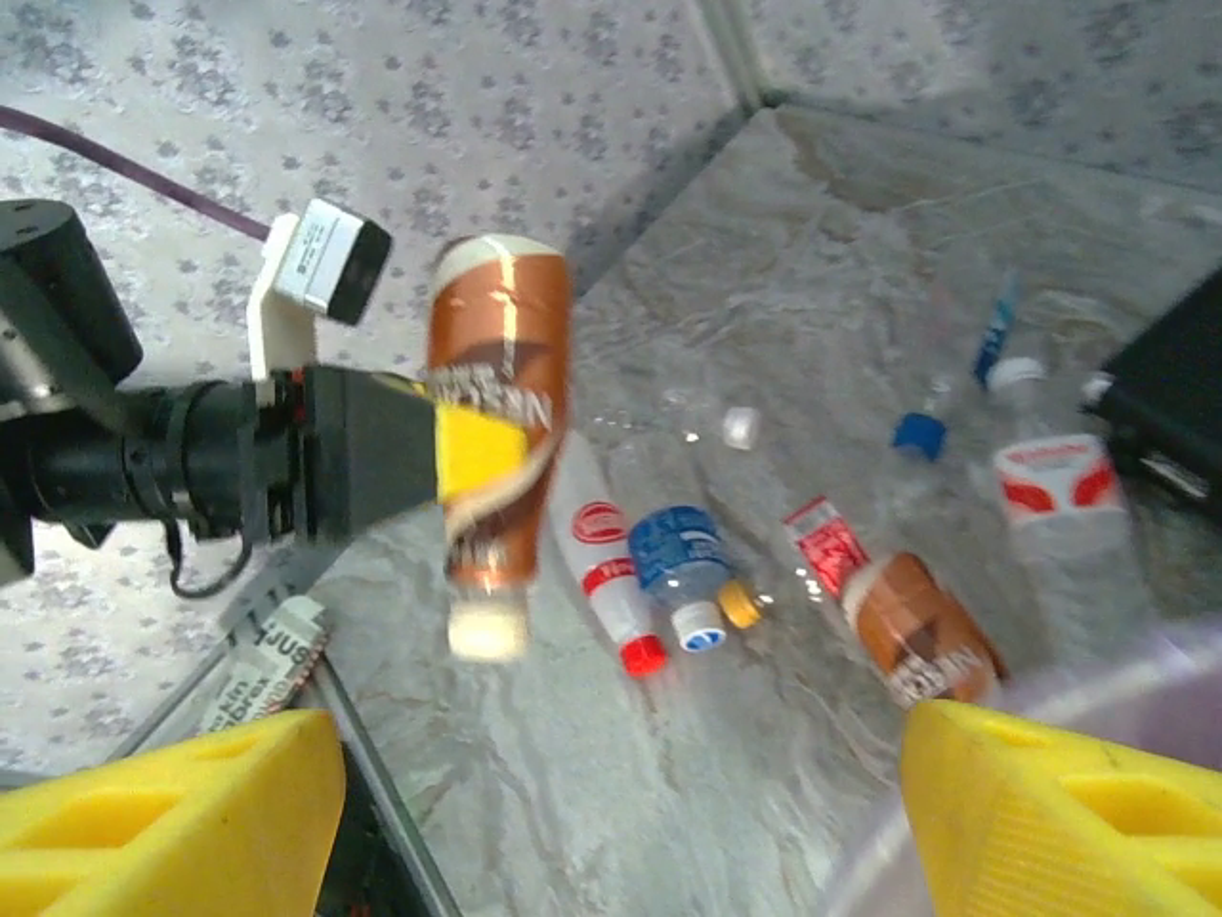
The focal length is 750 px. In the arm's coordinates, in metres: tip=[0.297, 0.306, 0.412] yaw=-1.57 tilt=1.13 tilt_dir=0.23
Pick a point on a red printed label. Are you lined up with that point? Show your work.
Red printed label: pixel (821, 533)
Spot straight below the gripper: below the picture
Gap right in the picture ≈ -0.018 m
Gap up in the picture ≈ 0.207 m
Picture right, in the arm's axes = (cos(yaw), sin(yaw)) = (cos(-1.57), sin(-1.57)) = (0.001, -1.000)
Picture up, in the arm's axes = (-sin(yaw), cos(yaw)) = (1.000, 0.001)
Move = gap right · picture right + gap up · picture up = -0.018 · (0.001, -1.000) + 0.207 · (1.000, 0.001) = (0.207, 0.018) m
Goal = tip + move = (0.297, 0.306) + (0.207, 0.018) = (0.504, 0.324) m
Distance to move = √(0.207² + 0.018²) = 0.208 m
Lined up (within 0.02 m)? 0.208 ≥ 0.02, so no
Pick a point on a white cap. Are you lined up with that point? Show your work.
White cap: pixel (697, 621)
Spot straight below the gripper: below the picture
Gap right in the picture ≈ -0.109 m
Gap up in the picture ≈ 0.176 m
Picture right, in the arm's axes = (cos(yaw), sin(yaw)) = (cos(-1.57), sin(-1.57)) = (0.001, -1.000)
Picture up, in the arm's axes = (-sin(yaw), cos(yaw)) = (1.000, 0.001)
Move = gap right · picture right + gap up · picture up = -0.109 · (0.001, -1.000) + 0.176 · (1.000, 0.001) = (0.176, 0.109) m
Goal = tip + move = (0.297, 0.306) + (0.176, 0.109) = (0.473, 0.415) m
Distance to move = √(0.176² + 0.109²) = 0.207 m
Lined up (within 0.02 m)? 0.207 ≥ 0.02, so no
